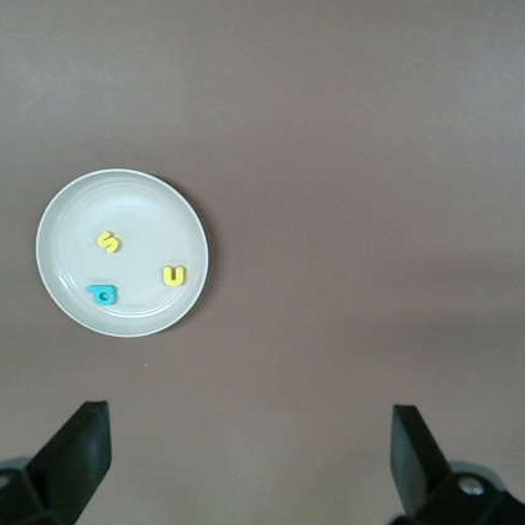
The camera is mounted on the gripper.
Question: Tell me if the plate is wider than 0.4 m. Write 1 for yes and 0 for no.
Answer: 0

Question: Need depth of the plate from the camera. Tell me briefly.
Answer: I'd estimate 0.569 m.

